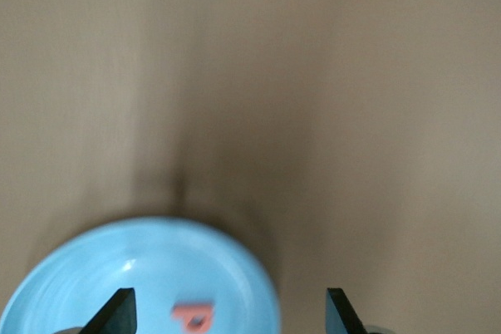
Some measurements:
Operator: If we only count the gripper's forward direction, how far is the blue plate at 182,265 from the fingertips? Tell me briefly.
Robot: 8.4 centimetres ahead.
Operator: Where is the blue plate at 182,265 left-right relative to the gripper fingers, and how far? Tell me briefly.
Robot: Looks like 4.4 centimetres to the left.
